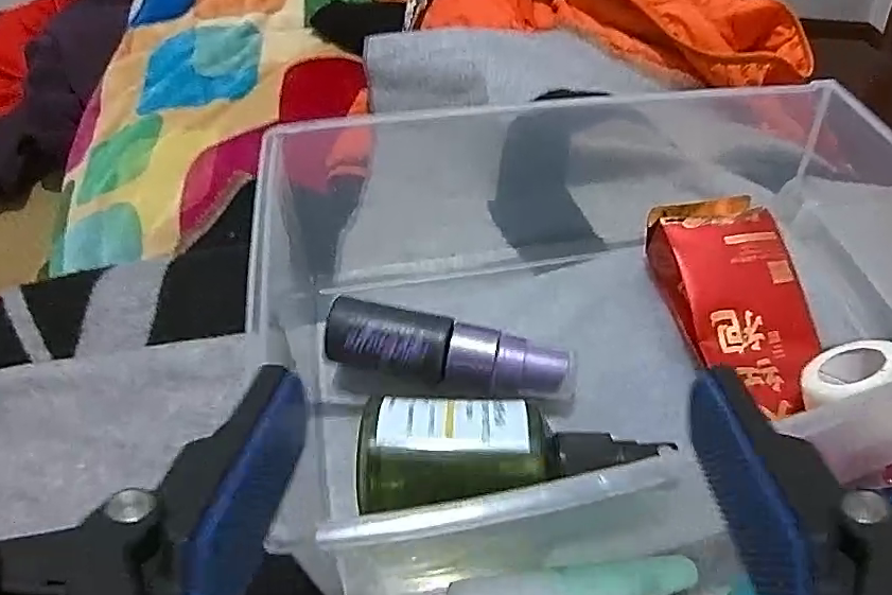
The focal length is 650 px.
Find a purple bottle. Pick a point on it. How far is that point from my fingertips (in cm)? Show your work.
Where the fingertips would meet: at (500, 376), depth ≈ 13.1 cm
Purple bottle: at (447, 348), depth ≈ 22.0 cm
Forward = object depth − fingertip depth = 22.0 − 13.1 = 8.9 cm
Right of the fingertips ≈ -1.8 cm
Down from the fingertips ≈ 1.4 cm
Distance = √(forward² + right² + down²) = √(8.9² + (-1.8)² + 1.4²) = 9.2 cm
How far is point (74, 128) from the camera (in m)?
0.682
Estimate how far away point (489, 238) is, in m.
0.288
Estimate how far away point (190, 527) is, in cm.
6.9
